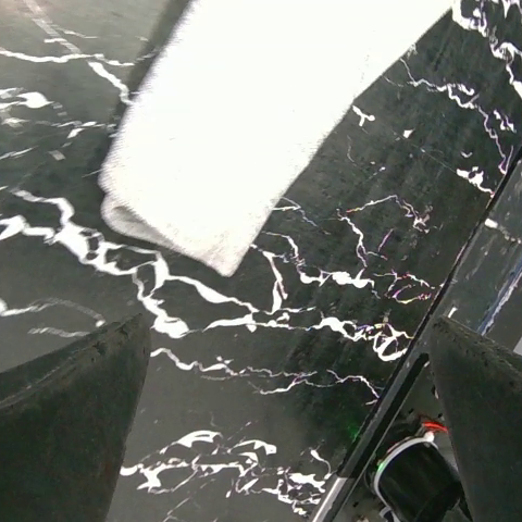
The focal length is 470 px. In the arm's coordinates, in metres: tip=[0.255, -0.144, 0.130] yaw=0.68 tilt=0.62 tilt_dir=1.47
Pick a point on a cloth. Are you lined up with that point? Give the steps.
Cloth: at (266, 65)
Where the gripper would land if lowered vertically: (192, 216)
Gap right in the picture ≈ 0.042 m
Gap up in the picture ≈ 0.070 m
Picture right, in the arm's axes = (cos(yaw), sin(yaw)) = (cos(0.68), sin(0.68)) = (0.778, 0.629)
Picture up, in the arm's axes = (-sin(yaw), cos(yaw)) = (-0.629, 0.778)
Move = gap right * picture right + gap up * picture up = 0.042 * (0.778, 0.629) + 0.070 * (-0.629, 0.778) = (-0.011, 0.081) m
New position = tip + move = (0.255, -0.144) + (-0.011, 0.081) = (0.244, -0.063) m
Length of the move = sqrt((-0.011)^2 + 0.081^2) = 0.082 m
Lined up (within 0.02 m)? 0.082 >= 0.02, so no
